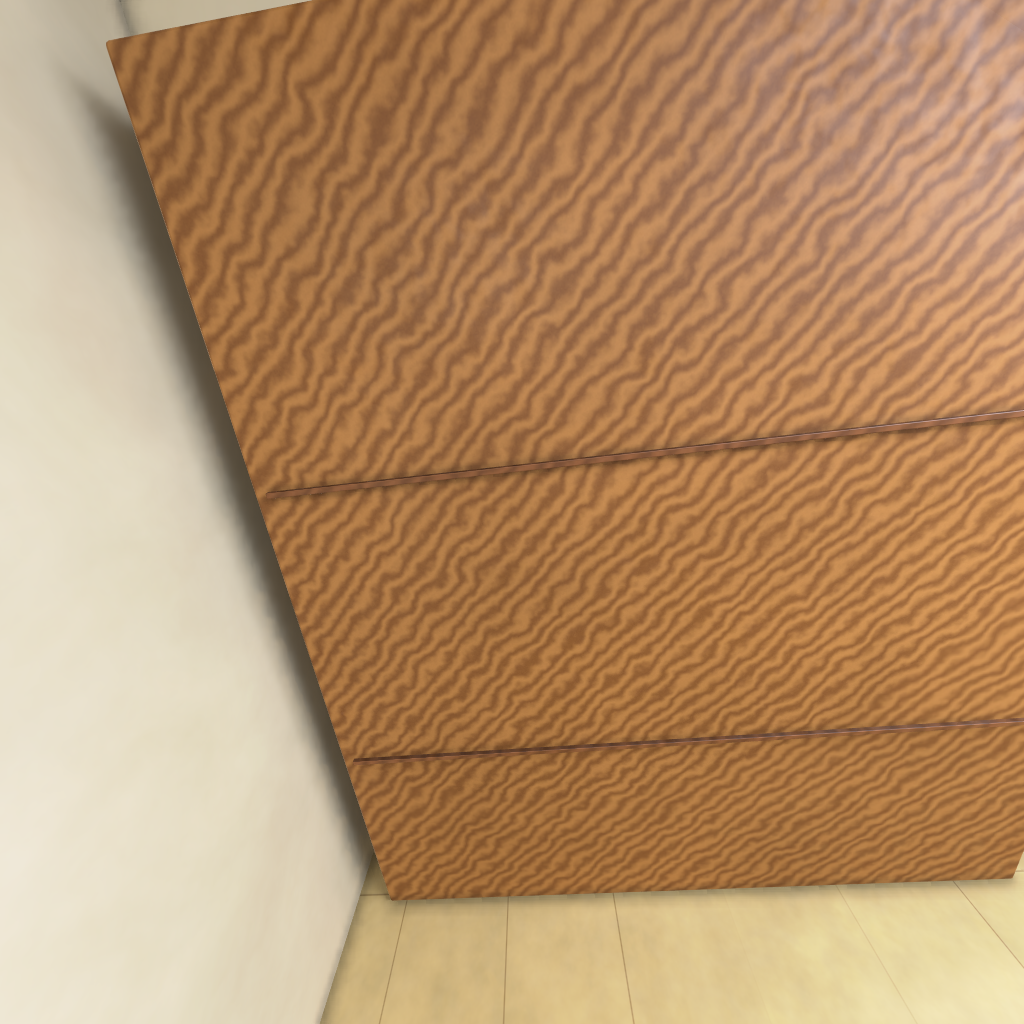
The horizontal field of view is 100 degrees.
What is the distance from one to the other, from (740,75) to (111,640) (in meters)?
1.228

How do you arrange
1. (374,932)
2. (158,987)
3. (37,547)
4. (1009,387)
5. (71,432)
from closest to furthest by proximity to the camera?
(37,547) → (71,432) → (158,987) → (1009,387) → (374,932)

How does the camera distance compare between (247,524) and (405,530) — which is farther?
(247,524)

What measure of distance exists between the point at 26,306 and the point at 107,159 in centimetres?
34.2

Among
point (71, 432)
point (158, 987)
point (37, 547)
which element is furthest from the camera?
point (158, 987)

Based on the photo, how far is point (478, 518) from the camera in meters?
0.842

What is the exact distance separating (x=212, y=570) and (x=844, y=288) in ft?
4.049

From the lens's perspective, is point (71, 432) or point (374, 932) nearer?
point (71, 432)

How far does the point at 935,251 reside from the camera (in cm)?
66.6

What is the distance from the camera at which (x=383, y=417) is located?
0.782 meters

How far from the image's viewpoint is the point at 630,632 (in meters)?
0.918

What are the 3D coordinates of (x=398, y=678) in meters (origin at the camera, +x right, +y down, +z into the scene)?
(-0.260, 0.382, 0.981)

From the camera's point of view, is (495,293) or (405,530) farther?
(405,530)

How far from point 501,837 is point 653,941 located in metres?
0.460

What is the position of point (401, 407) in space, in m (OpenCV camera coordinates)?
(-0.200, -0.189, 0.775)

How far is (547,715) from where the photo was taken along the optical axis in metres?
1.002

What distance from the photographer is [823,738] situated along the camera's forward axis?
3.267 feet

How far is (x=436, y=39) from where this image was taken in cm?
60.2

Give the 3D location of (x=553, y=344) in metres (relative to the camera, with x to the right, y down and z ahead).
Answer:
(0.071, -0.286, 0.731)

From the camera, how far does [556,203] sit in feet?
2.174

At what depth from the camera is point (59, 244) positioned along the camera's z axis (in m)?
0.626

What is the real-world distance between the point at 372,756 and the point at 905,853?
1.400 metres

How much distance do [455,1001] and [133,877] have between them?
0.874 metres
